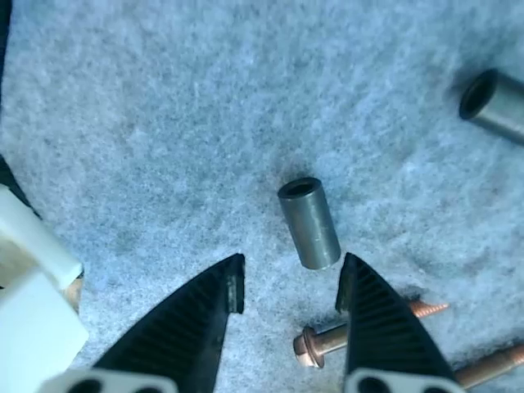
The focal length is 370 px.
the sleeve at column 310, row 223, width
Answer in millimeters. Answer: approximately 17 mm
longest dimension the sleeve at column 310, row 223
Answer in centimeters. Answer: approximately 4 cm
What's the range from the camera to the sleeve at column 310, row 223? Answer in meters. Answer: approximately 0.14 m
